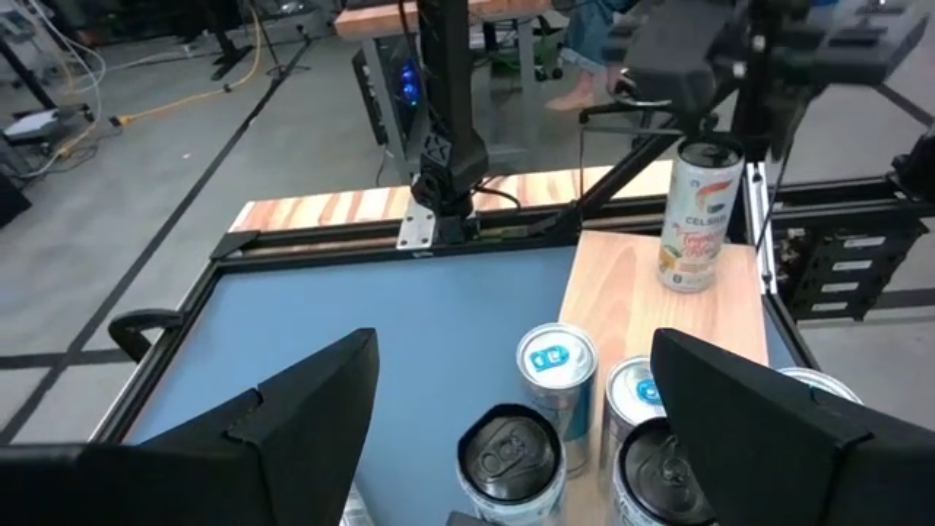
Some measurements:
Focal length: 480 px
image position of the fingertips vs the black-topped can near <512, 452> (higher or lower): higher
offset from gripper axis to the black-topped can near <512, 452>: 0.01 m to the right, 0.12 m down
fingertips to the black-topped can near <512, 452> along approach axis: 0.10 m
